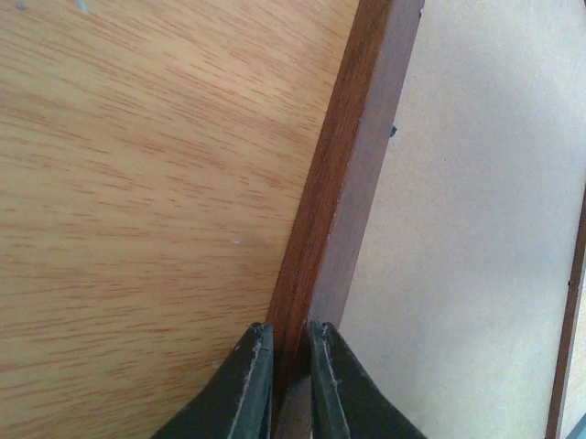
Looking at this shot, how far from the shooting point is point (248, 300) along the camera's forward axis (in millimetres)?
99

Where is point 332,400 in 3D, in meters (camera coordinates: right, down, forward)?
(0.008, 0.032, 0.063)

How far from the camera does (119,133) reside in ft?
0.24

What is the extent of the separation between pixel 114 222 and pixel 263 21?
65 millimetres

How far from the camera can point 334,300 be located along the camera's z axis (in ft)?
0.35

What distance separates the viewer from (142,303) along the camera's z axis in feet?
0.26

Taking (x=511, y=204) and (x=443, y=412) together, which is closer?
(x=443, y=412)

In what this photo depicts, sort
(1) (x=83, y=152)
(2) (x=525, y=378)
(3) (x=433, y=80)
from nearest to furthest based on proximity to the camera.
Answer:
(1) (x=83, y=152)
(3) (x=433, y=80)
(2) (x=525, y=378)

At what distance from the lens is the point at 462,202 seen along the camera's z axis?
0.562 ft

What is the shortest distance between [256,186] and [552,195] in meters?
0.26

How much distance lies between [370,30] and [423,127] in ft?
0.16

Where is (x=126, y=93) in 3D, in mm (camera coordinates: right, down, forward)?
(-34, -26, 75)

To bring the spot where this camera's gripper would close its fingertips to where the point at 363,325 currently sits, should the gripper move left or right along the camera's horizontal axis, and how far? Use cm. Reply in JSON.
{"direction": "right", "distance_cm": 2.5}

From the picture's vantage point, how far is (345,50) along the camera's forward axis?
116 mm

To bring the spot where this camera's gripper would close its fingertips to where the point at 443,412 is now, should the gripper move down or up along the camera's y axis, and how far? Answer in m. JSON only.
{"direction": "down", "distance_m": 0.062}

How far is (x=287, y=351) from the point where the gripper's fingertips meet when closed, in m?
0.003

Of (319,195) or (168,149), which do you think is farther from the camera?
(319,195)

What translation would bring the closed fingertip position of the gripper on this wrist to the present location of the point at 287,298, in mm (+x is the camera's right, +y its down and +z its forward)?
(-1, -11, 3)

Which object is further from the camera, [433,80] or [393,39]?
[433,80]

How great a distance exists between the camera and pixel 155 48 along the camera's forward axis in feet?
0.26

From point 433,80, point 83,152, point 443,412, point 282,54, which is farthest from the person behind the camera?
point 443,412

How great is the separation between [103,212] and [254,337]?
4.3 centimetres

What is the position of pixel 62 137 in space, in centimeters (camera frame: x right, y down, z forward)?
(-4.4, -1.5, 6.8)

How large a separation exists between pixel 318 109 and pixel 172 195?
54mm

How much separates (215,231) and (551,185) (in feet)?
0.88

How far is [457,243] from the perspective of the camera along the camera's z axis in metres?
0.17

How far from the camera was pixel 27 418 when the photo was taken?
68mm
